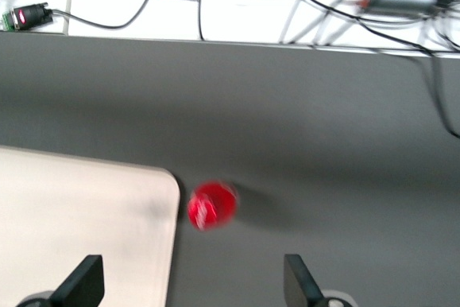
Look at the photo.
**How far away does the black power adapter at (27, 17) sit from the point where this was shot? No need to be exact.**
51 centimeters.

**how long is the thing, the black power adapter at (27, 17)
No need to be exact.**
Somewhere around 9 centimeters.

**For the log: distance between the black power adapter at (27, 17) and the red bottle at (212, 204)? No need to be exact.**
That's roughly 47 centimeters.

